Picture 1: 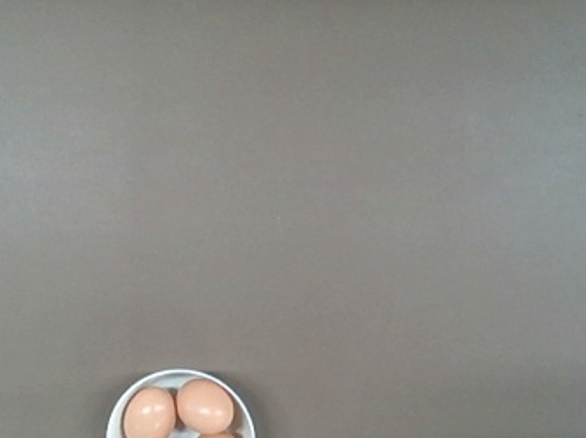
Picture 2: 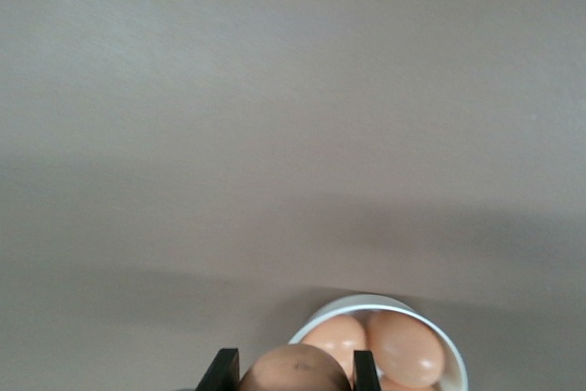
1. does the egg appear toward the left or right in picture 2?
right
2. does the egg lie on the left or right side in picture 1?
left
